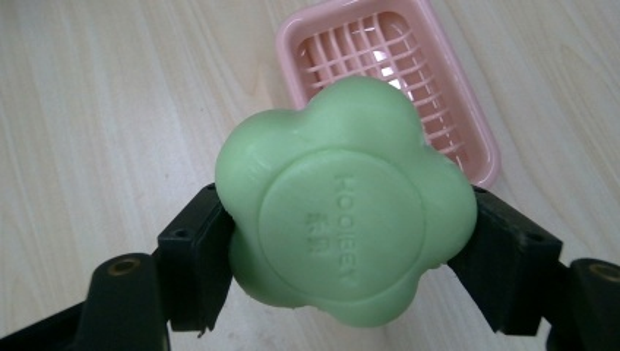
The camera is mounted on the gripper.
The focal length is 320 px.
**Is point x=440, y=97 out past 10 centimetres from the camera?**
yes

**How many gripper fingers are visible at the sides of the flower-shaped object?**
Two

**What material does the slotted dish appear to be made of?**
The slotted dish appears to be made of plastic.

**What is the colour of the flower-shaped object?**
The flower-shaped object is light green.

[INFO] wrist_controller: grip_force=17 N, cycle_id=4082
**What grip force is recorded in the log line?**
17 N

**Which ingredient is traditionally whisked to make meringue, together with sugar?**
Egg whites

